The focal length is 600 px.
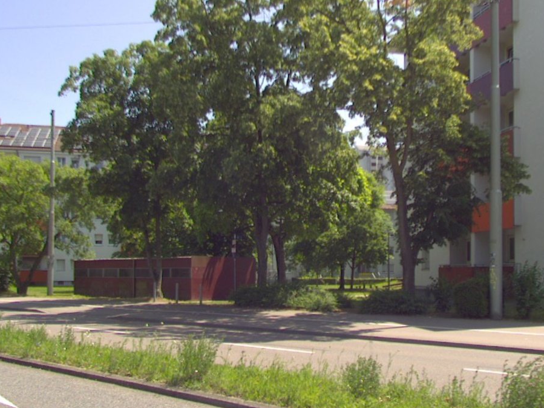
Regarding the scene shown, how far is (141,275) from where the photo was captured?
3391 centimetres

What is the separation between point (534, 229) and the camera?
22.9 metres

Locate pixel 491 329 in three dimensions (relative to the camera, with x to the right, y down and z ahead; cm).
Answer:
(566, 313, 1533)

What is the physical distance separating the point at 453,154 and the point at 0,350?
48.2ft

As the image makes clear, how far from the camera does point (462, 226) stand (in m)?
20.0

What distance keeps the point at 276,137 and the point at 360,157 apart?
9.94ft

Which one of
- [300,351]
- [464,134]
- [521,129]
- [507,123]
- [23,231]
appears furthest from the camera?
[23,231]

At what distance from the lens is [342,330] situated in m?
15.7

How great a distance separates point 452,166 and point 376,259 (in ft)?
98.4

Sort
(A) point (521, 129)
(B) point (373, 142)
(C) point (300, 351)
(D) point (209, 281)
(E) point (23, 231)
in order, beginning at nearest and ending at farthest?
1. (C) point (300, 351)
2. (B) point (373, 142)
3. (A) point (521, 129)
4. (D) point (209, 281)
5. (E) point (23, 231)

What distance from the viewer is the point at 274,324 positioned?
17.9 meters

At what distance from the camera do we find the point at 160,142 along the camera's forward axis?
93.8 feet

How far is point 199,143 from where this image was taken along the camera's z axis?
2440 centimetres

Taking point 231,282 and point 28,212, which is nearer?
point 231,282

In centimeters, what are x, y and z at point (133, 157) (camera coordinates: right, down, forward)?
(-702, -229, 3107)

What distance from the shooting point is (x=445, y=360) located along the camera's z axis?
10.4m

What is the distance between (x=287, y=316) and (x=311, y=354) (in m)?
9.24

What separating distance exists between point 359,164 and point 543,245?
7.63 meters

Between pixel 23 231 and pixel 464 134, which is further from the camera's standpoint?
pixel 23 231

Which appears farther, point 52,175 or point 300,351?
point 52,175

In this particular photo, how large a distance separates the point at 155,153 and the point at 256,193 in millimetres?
8945

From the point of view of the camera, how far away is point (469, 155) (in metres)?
19.8

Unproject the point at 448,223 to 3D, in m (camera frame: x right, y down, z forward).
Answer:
(5.52, 0.61, 18.82)
